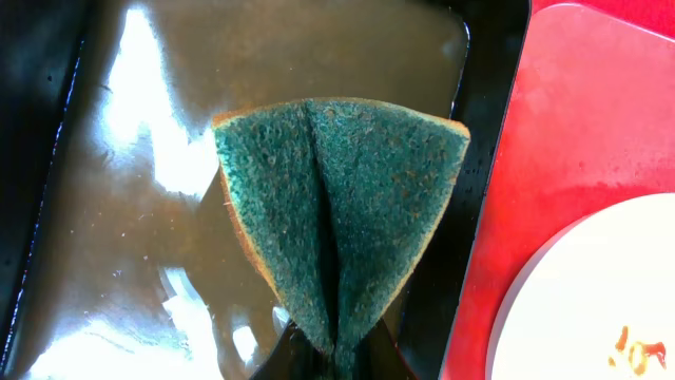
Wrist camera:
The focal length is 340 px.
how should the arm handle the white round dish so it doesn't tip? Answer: Keep it level and grip the rim gently.
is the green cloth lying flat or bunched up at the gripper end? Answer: It's bunched up where the gripper holds it and fans out toward the other end.
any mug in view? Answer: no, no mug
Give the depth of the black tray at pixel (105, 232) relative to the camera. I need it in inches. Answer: 6.1 inches
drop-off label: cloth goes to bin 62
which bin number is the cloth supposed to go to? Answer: The cloth goes to bin 62.
